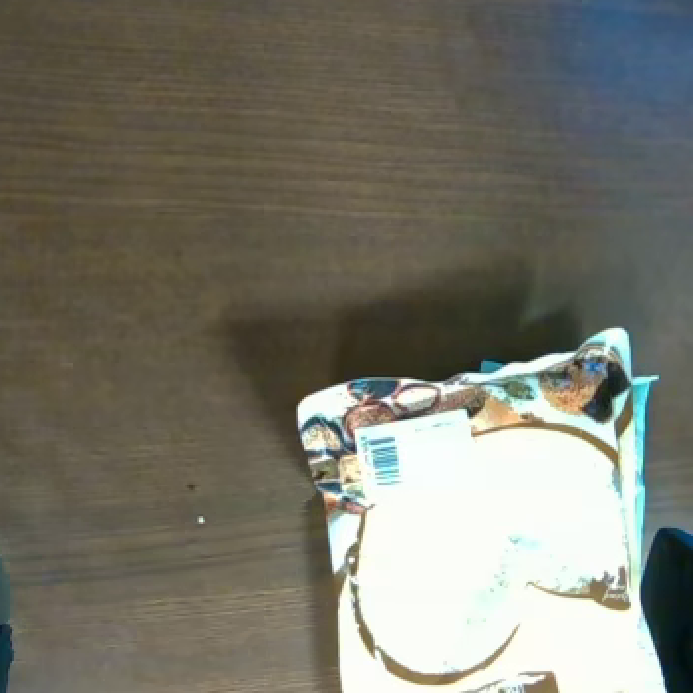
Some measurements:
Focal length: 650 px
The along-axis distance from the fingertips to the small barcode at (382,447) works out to 0.159 meters.
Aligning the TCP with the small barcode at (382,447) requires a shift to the right.
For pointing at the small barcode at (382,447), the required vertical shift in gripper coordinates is down.
